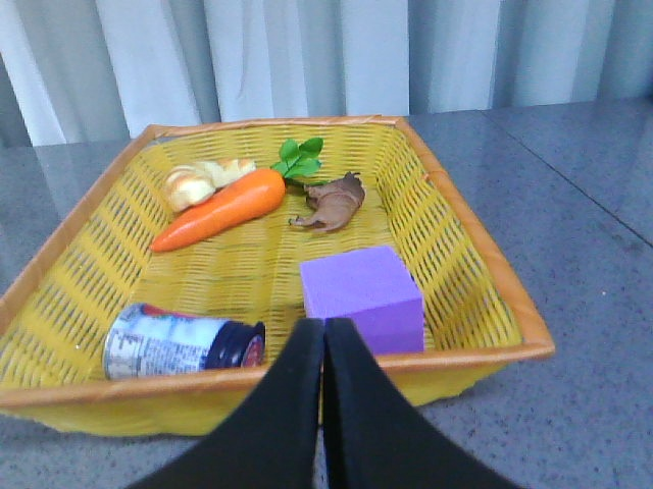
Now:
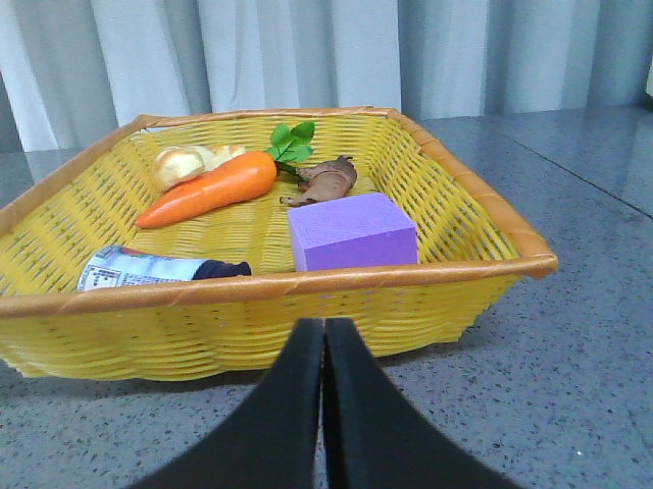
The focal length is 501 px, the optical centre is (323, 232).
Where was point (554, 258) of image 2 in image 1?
[552, 346]
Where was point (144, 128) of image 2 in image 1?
[153, 140]
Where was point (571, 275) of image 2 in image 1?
[569, 314]
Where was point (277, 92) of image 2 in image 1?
[283, 86]
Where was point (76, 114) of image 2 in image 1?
[82, 107]
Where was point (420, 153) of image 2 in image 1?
[428, 180]
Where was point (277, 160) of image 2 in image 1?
[285, 176]
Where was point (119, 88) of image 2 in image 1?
[125, 82]
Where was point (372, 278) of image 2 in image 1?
hidden
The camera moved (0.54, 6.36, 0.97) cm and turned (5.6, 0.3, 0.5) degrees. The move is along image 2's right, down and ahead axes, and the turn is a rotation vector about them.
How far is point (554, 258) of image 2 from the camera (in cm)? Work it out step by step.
In image 1: (552, 346)
Lens distortion: small
Without the rotation = (552, 346) rotated by (-5.6, -0.3, -0.5) degrees = (556, 396)
Shift in y = 396 − 258 = 138 px
Pixels from centre = 396 − 232 = 164 px
Depth = (focal length × move down − pixels from centre × move ahead) / shift = (501 × 6.36 − 164 × 0.97) / 138 = (3186.36 − 159.08) / 138 = 3027.28 / 138 = 21.9 cm
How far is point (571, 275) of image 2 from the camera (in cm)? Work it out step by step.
In image 1: (569, 314)
Lens distortion: small
Without the rotation = (569, 314) rotated by (-5.6, -0.3, -0.5) degrees = (572, 363)
Shift in y = 363 − 275 = 88 px
Pixels from centre = 363 − 232 = 131 px
Depth = (focal length × move down − pixels from centre × move ahead) / shift = (501 × 6.36 − 131 × 0.97) / 88 = (3186.36 − 127.07) / 88 = 3059.29 / 88 = 34.8 cm
